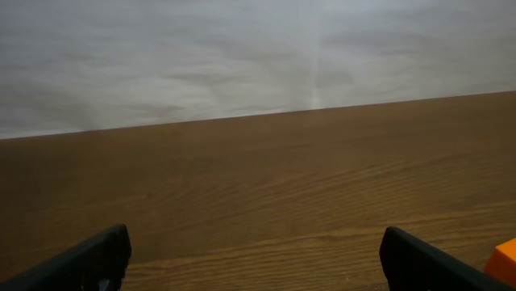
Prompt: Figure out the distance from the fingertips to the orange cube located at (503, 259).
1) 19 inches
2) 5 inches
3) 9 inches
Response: 3)

